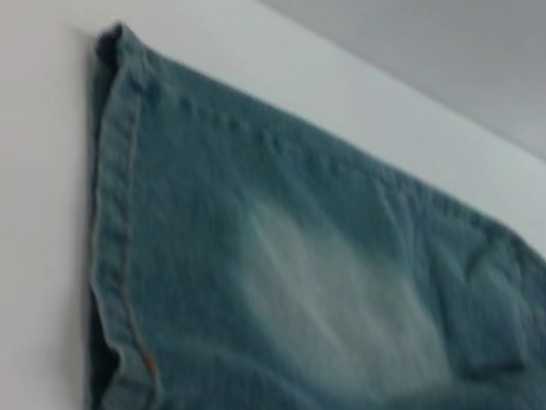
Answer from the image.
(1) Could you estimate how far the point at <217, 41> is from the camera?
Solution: around 16.5 inches
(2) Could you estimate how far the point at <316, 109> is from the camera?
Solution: around 18.6 inches
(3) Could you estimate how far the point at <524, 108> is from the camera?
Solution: around 26.6 inches
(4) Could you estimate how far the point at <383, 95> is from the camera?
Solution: around 22.2 inches
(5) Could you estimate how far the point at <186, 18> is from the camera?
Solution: around 15.9 inches
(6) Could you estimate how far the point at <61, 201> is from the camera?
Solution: around 10.8 inches
